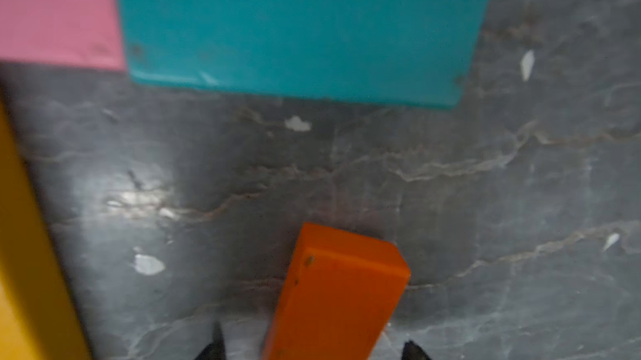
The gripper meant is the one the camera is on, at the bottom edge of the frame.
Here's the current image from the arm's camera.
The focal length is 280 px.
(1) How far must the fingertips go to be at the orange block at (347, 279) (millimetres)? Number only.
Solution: 39
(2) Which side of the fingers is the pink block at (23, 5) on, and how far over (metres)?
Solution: left: 0.043
